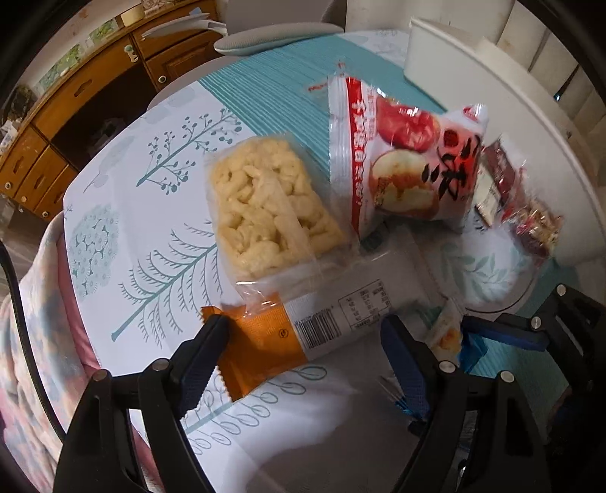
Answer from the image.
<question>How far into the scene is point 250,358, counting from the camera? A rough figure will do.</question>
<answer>The distance between the camera and point 250,358 comes out to 11 cm.</answer>
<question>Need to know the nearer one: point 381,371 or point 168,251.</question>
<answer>Depth-wise, of point 381,371 and point 168,251, the nearer is point 381,371.</answer>
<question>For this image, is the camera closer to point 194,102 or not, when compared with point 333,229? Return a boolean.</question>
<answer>false</answer>
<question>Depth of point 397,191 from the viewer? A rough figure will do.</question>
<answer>The distance between the lens and point 397,191 is 10 cm.</answer>
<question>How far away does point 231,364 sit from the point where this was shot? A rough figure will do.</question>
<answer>The distance between the camera and point 231,364 comes out to 11 cm.</answer>
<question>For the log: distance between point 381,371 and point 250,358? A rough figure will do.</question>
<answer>Straight-line distance, point 381,371 to point 250,358: 7 cm.</answer>
